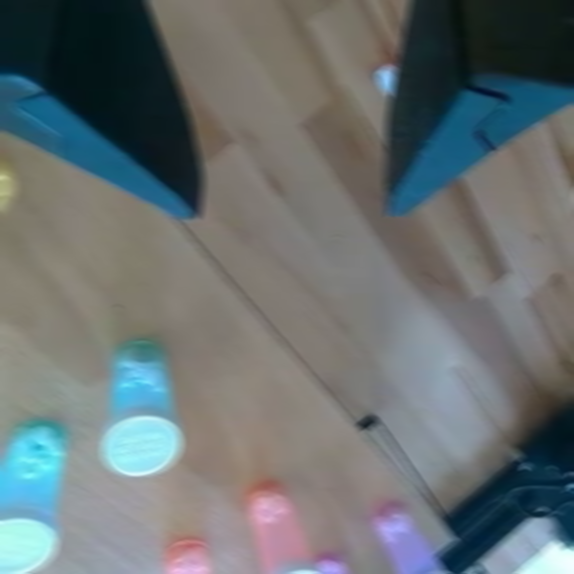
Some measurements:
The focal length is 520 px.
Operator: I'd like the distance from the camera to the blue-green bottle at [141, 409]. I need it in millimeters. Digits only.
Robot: 183
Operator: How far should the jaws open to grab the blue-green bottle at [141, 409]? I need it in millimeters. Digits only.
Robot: 22
